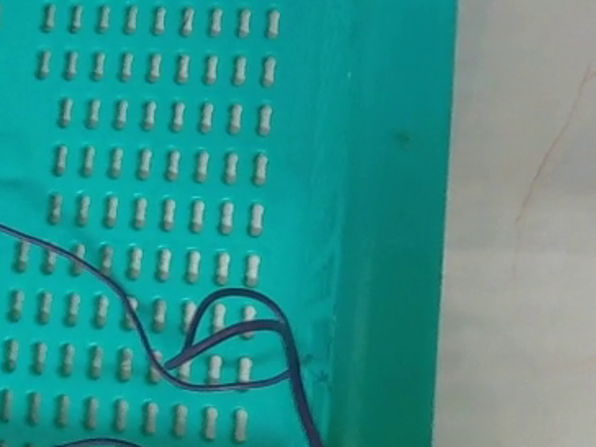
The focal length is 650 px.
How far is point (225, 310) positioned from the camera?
0.19 meters

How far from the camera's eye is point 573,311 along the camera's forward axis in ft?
0.57

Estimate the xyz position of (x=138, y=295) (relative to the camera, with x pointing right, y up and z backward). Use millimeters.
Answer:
(-47, -22, -194)

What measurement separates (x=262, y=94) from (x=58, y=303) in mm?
88

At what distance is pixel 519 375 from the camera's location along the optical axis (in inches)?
6.89

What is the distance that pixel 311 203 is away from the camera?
0.624 feet

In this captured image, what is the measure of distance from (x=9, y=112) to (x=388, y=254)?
17.0 centimetres

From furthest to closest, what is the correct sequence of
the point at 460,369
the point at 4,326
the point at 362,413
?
the point at 4,326 > the point at 460,369 > the point at 362,413

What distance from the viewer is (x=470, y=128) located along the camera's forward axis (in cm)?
18.9

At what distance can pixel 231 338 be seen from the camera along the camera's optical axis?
0.19 metres

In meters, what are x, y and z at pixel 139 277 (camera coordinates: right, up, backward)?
(-0.046, -0.016, -0.195)

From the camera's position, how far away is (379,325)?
7.8cm

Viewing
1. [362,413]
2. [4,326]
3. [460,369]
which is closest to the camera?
[362,413]

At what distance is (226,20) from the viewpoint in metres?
0.20

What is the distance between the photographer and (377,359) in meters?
0.08

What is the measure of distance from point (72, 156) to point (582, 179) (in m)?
0.15

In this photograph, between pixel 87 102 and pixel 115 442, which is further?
pixel 87 102

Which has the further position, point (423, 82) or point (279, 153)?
point (279, 153)

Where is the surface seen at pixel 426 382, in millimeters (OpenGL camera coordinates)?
(16, -19, -76)

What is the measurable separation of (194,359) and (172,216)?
0.142 ft

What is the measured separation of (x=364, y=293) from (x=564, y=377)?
0.395 ft

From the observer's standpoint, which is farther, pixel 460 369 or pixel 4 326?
pixel 4 326

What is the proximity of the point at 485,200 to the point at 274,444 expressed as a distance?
0.09 m
